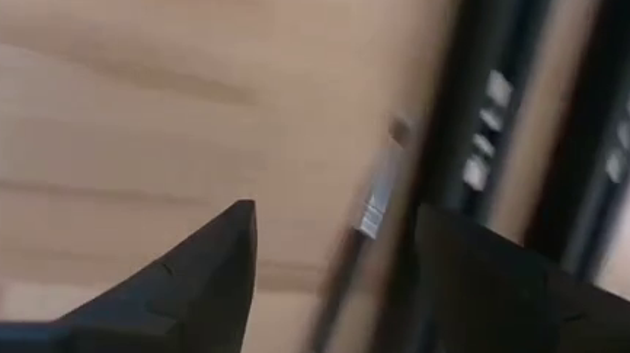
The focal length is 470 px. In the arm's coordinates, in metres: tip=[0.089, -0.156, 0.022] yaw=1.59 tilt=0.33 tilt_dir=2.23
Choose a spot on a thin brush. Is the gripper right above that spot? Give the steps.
Thin brush: at (370, 208)
Going straight down, the gripper lands at: (302, 208)
Gap right in the image ≈ 0.023 m
Gap up in the image ≈ -0.001 m
Image right, in the arm's axes = (cos(yaw), sin(yaw)) = (cos(1.59), sin(1.59)) = (-0.019, 1.000)
Image up, in the arm's axes = (-sin(yaw), cos(yaw)) = (-1.000, -0.019)
Move = gap right * image right + gap up * image up = 0.023 * (-0.019, 1.000) + (-0.001) * (-1.000, -0.019) = (0.001, 0.023) m
Target = tip + move = (0.089, -0.156) + (0.001, 0.023) = (0.090, -0.133) m
Length of the move = sqrt(0.001^2 + 0.023^2) = 0.023 m
Lined up (within 0.02 m)? 0.023 >= 0.02, so no
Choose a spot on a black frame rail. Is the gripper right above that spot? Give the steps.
Black frame rail: at (488, 64)
Going straight down, the gripper lands at: (302, 208)
Gap right in the image ≈ 0.052 m
Gap up in the image ≈ 0.044 m
Image right, in the arm's axes = (cos(yaw), sin(yaw)) = (cos(1.59), sin(1.59)) = (-0.019, 1.000)
Image up, in the arm's axes = (-sin(yaw), cos(yaw)) = (-1.000, -0.019)
Move = gap right * image right + gap up * image up = 0.052 * (-0.019, 1.000) + 0.044 * (-1.000, -0.019) = (-0.045, 0.051) m
Target = tip + move = (0.089, -0.156) + (-0.045, 0.051) = (0.044, -0.105) m
Length of the move = sqrt((-0.045)^2 + 0.051^2) = 0.068 m
Lined up (within 0.02 m)? 0.068 >= 0.02, so no
